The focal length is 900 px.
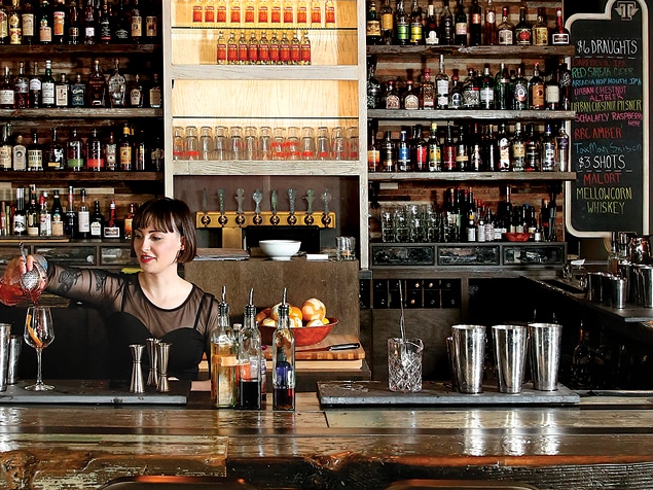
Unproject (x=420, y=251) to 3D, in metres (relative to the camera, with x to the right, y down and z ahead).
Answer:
(0.62, 0.04, 6.02)

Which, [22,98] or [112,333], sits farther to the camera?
[22,98]

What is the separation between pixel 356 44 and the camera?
6.07 m

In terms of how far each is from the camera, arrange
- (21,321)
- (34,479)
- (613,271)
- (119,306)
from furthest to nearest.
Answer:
(21,321) → (613,271) → (119,306) → (34,479)

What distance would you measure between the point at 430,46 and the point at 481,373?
3.96 metres

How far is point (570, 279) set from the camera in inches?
214

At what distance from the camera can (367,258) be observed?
19.4 ft

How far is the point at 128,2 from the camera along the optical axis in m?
5.91

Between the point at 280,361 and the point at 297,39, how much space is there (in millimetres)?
4124

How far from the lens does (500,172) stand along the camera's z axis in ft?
19.8

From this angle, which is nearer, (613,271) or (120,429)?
(120,429)

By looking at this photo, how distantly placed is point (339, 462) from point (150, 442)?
40 centimetres

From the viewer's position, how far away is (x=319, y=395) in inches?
89.0

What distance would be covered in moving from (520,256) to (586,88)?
140cm

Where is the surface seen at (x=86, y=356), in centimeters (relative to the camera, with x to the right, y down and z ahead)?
(-145, 68, 536)

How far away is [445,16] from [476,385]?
4.31m

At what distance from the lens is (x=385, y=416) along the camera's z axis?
6.98ft

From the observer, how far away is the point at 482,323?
629 centimetres

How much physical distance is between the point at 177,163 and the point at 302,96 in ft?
3.27

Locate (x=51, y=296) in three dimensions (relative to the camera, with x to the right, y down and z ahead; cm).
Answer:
(-166, 32, 533)

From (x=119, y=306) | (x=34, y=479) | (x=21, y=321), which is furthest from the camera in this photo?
(x=21, y=321)

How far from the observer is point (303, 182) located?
19.9 feet

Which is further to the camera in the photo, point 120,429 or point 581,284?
point 581,284
